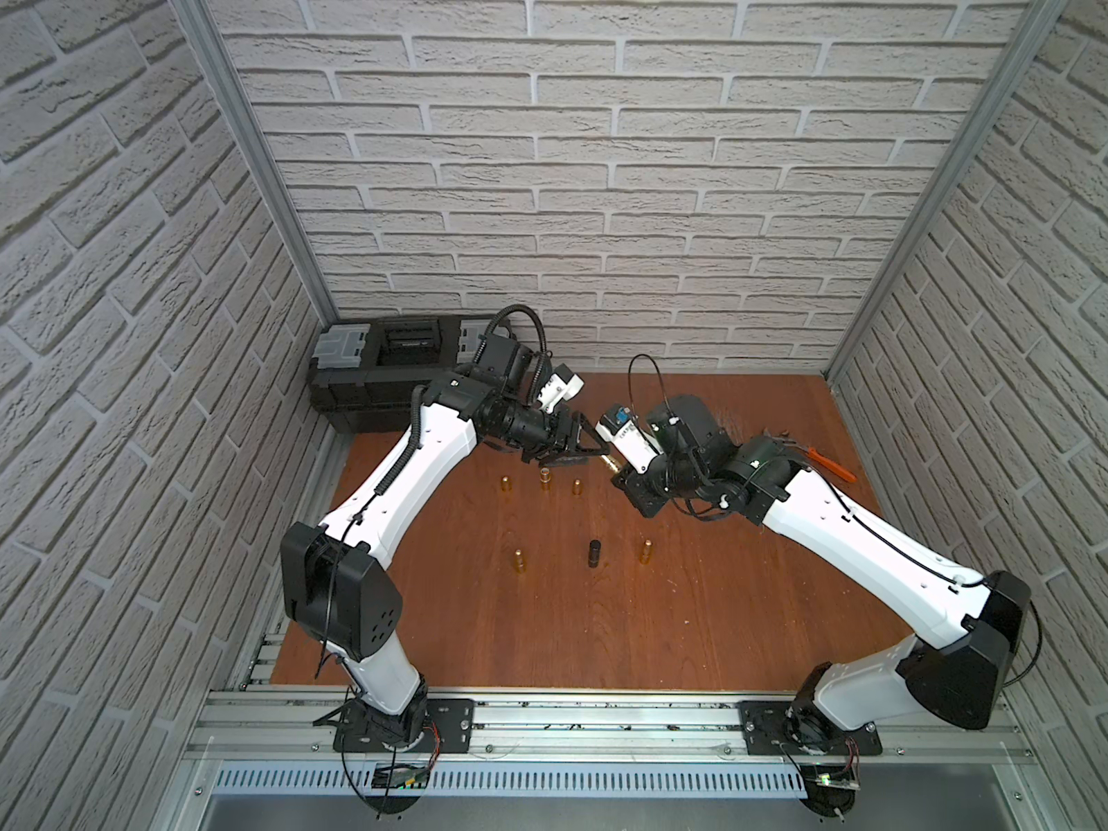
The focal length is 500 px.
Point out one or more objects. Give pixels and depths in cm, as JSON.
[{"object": "black grey toolbox", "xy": [385, 361], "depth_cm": 102.8}, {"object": "orange handled pliers", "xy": [829, 464], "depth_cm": 105.5}]
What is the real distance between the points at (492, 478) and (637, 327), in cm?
48.8
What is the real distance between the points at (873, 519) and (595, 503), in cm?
58.4
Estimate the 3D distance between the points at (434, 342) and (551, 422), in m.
0.46
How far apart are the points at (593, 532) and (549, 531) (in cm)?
8.4
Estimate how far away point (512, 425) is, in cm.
65.8
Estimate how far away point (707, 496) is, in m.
0.54
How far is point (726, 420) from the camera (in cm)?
114.3
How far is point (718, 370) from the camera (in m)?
1.28
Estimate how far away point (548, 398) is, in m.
0.73
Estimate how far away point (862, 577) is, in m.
0.47
